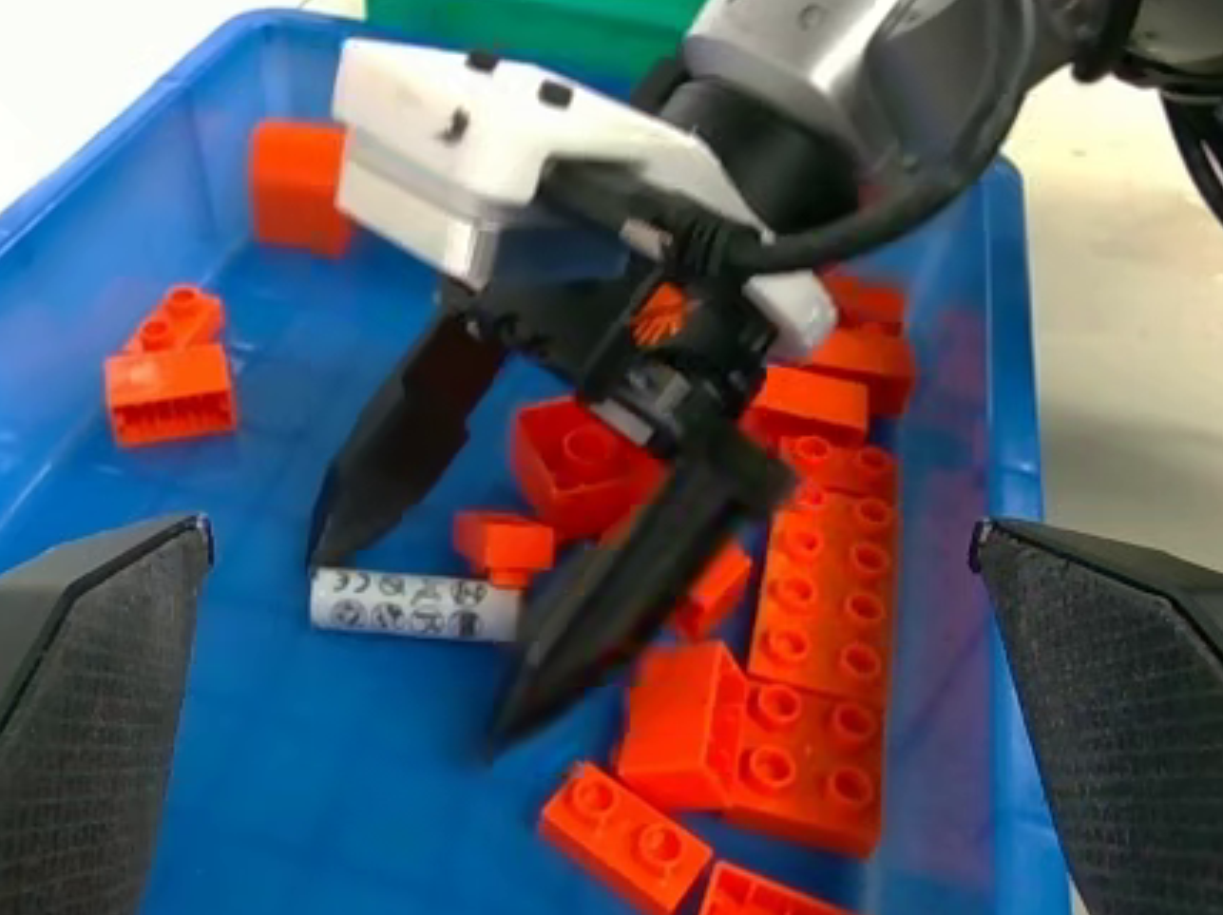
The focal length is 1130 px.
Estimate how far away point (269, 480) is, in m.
0.285
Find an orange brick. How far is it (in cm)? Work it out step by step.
Location: (597, 822)
Edge pixels: (559, 792), (689, 890)
Apparent size = √((689 - 559)² + (890 - 792)²) = 163 px
True size ≈ 3.0 cm
Depth = focal length × true size / apparent size = 1130 × 3.0 / 163 = 20.8 cm
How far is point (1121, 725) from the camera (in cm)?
8.0
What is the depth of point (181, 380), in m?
0.289
